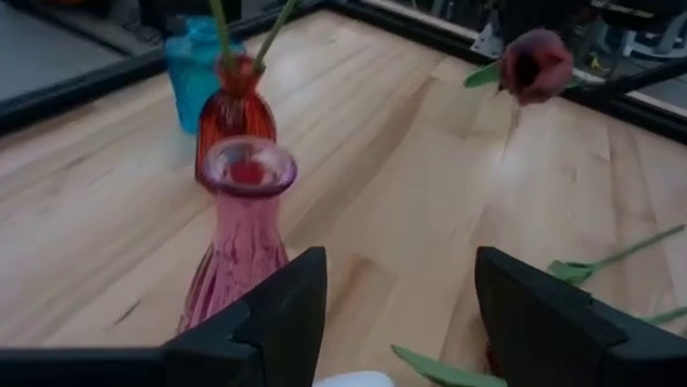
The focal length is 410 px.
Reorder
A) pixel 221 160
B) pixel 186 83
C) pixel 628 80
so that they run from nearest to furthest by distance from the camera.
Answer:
pixel 221 160, pixel 186 83, pixel 628 80

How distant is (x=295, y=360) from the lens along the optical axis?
0.075 meters

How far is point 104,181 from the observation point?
1.098 ft

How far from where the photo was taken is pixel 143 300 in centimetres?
26.3

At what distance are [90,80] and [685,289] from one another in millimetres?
611

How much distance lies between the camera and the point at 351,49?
2.126 ft

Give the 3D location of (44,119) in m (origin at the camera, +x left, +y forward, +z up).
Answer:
(0.269, 0.378, 0.067)

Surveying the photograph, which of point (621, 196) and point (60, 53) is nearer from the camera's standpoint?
point (621, 196)

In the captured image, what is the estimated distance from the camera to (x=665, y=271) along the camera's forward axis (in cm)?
37.4

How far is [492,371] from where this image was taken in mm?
264

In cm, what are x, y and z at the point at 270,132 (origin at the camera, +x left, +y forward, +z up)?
(5.8, 33.0, 4.9)

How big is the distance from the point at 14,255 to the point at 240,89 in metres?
0.182

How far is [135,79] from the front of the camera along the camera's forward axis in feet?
1.475

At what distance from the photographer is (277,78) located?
0.525 m

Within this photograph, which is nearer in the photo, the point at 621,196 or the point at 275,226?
the point at 275,226

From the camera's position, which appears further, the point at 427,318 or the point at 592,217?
the point at 592,217

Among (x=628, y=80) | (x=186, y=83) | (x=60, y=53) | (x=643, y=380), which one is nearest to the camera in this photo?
(x=643, y=380)

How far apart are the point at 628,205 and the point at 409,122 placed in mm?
276

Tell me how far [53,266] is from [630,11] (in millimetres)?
430

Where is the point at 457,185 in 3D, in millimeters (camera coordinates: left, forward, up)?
(-120, 419, 9)

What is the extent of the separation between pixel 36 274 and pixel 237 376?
0.924 ft

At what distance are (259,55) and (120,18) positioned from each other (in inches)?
105.16

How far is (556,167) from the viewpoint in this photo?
0.484 m
